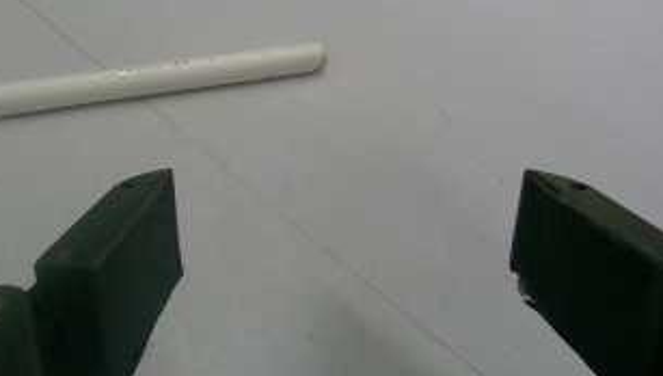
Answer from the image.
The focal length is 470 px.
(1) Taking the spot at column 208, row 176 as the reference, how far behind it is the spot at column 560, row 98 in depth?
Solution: 46 mm.
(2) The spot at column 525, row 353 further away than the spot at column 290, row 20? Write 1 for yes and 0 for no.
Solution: 0
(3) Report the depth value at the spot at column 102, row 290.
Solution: 65 mm.
